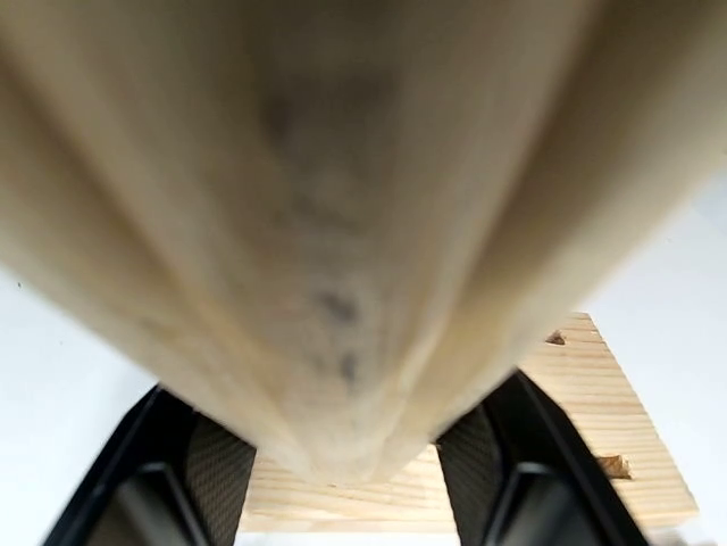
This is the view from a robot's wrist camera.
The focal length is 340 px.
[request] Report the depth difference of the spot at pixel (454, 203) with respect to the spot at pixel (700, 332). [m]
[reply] -0.233 m
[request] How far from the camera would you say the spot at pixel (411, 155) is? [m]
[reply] 0.048 m
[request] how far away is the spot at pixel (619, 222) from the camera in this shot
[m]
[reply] 0.061 m
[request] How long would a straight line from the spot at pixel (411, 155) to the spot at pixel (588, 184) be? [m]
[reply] 0.031 m
